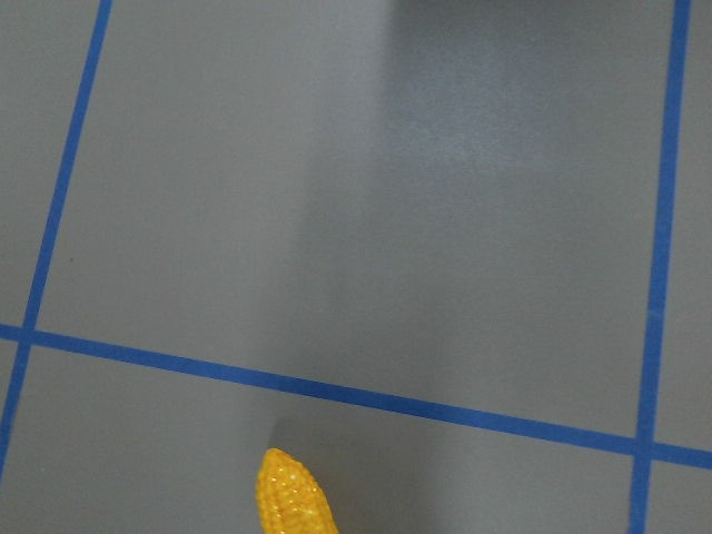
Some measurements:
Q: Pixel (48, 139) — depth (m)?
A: Roughly 0.371 m
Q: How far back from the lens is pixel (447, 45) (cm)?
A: Roughly 34.2 cm
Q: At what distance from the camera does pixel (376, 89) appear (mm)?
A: Roughly 345 mm
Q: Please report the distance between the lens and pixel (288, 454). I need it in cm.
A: Roughly 32.3 cm
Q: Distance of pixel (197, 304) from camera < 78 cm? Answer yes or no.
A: Yes
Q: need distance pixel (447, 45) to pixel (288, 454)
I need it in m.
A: Roughly 0.286 m
